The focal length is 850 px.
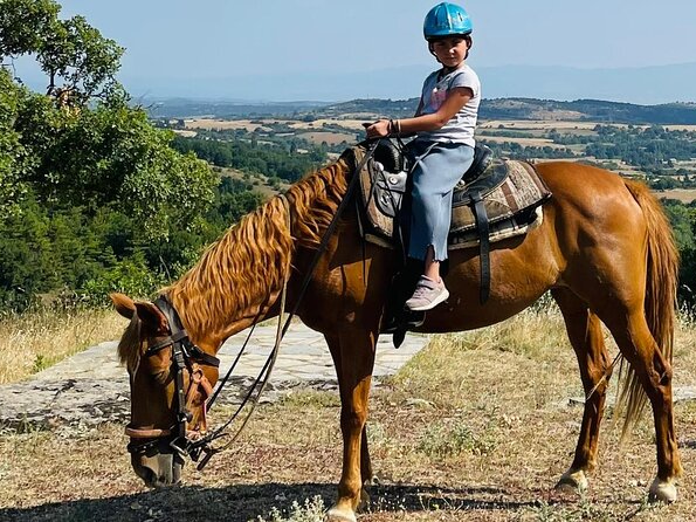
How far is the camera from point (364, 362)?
4.17 m

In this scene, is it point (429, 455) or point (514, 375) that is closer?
point (429, 455)

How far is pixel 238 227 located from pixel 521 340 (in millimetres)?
5957

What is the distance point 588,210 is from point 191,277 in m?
2.10

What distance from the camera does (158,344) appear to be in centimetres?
376

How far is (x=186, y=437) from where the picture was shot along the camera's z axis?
3847mm

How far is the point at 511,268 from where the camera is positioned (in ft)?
14.4

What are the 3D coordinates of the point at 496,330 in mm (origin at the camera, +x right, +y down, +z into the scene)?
(1747, 818, 9989)

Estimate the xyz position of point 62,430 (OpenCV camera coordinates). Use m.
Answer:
(-2.11, 1.25, 6.22)

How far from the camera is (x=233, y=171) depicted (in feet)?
165

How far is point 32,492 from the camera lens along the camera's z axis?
5.07m

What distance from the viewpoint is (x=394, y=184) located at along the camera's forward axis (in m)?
4.20

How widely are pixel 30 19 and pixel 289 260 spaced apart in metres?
9.87

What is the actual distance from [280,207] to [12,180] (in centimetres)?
847

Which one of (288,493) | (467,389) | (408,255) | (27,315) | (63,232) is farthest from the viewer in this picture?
(63,232)

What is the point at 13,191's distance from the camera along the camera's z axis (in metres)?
11.5

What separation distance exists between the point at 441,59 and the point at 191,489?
283 centimetres

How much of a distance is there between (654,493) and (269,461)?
7.70ft

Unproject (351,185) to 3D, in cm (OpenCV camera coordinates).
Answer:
(2, -37, 417)

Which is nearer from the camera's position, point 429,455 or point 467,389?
point 429,455

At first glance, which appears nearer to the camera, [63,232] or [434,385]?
[434,385]

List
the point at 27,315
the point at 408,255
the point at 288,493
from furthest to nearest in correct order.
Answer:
the point at 27,315, the point at 288,493, the point at 408,255

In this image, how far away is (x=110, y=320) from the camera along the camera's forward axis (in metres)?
11.1
